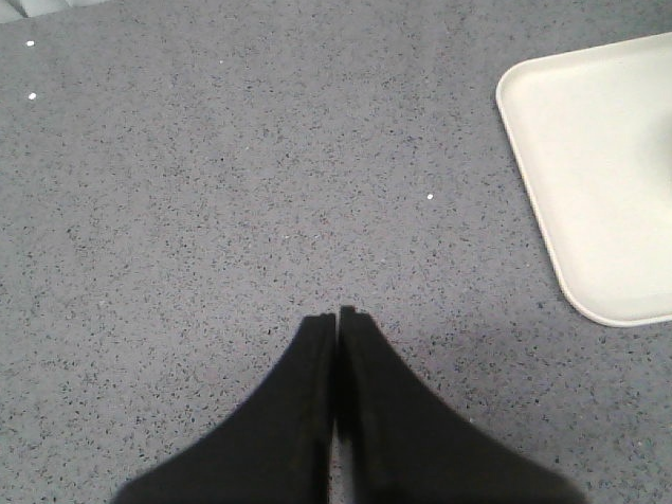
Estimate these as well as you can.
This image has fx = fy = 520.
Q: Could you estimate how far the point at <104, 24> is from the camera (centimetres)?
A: Roughly 53.2cm.
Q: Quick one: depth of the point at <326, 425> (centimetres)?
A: It's about 9.0cm away.
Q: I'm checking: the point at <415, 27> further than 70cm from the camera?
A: no
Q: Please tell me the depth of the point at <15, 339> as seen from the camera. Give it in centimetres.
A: 39.4cm or so.
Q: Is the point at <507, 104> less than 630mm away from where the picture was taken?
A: yes
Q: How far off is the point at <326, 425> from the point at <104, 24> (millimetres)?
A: Straight line: 568mm.
